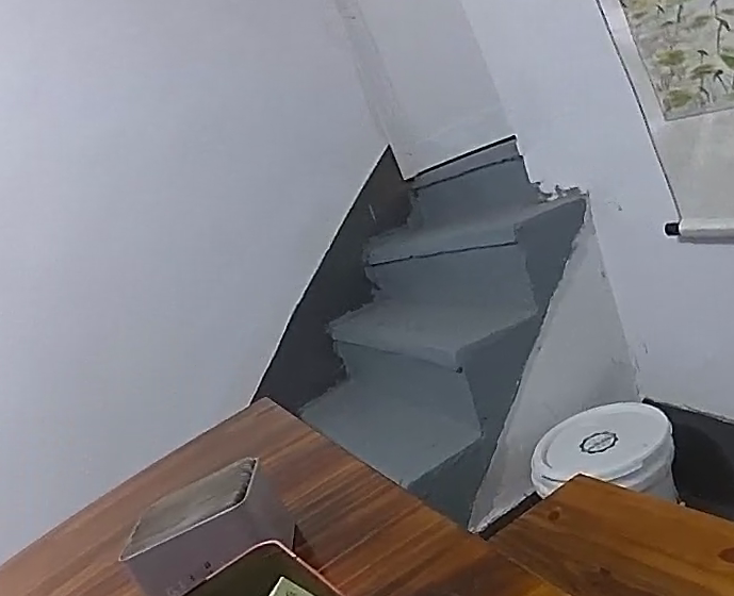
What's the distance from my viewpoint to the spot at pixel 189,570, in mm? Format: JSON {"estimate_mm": 401}
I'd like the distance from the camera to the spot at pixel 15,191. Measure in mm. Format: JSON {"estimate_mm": 1848}
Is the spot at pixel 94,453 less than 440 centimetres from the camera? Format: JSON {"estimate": true}
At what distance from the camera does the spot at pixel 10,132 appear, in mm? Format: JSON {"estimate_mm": 1836}
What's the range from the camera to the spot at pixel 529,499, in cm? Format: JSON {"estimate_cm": 143.1}
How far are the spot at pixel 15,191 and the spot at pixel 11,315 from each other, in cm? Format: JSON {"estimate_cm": 38.5}
